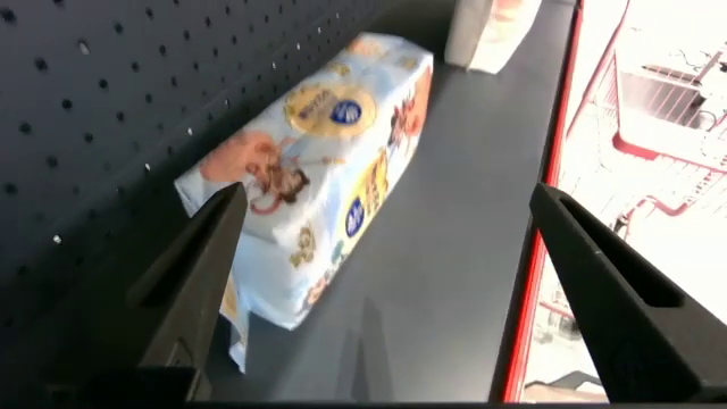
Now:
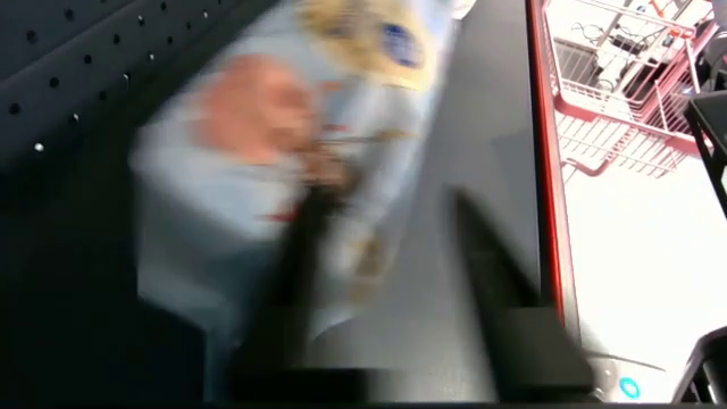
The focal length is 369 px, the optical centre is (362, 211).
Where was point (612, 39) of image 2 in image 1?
[722, 65]
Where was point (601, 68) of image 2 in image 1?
[703, 98]
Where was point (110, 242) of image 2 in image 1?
hidden
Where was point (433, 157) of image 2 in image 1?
[443, 188]
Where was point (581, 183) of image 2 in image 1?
[658, 220]
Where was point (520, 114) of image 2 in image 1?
[531, 155]
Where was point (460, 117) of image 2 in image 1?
[475, 157]
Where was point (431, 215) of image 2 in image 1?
[430, 232]
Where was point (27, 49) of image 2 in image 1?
[180, 110]
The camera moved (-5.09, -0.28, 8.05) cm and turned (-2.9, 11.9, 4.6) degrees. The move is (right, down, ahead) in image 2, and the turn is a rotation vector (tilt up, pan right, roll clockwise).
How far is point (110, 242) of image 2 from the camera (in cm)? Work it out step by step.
Same point in image 1: hidden, so can't triangulate
Depth by eye: about 19.1 cm
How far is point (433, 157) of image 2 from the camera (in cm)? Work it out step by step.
Same point in image 1: (443, 188)
Lens distortion: small
Without the rotation = (443, 188) rotated by (2.9, -11.9, -4.6) degrees = (363, 167)
Shift in x = 363 - 433 = -70 px
Pixels from centre = 363 - 362 = 1 px
Depth = (focal length * move right - pixels from centre * move ahead) / shift = (369 * (-5.09) - 1 * 8.05) / (-70) = (-1878.21 - 8.05) / (-70) = -1886.26 / (-70) = 26.9 cm
